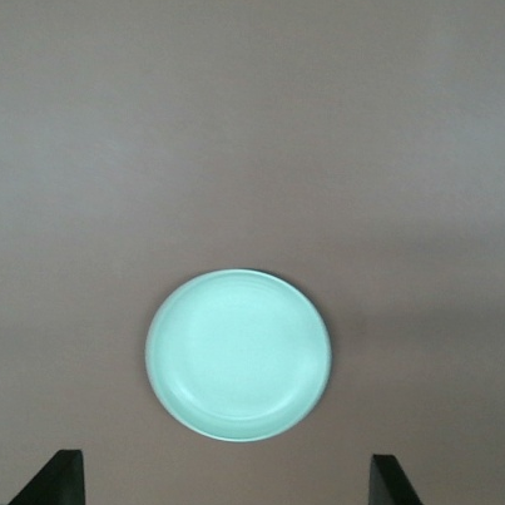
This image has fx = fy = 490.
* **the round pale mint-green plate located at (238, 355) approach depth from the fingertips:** 0.391 meters
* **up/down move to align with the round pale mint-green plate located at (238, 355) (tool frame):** 0.041 meters down
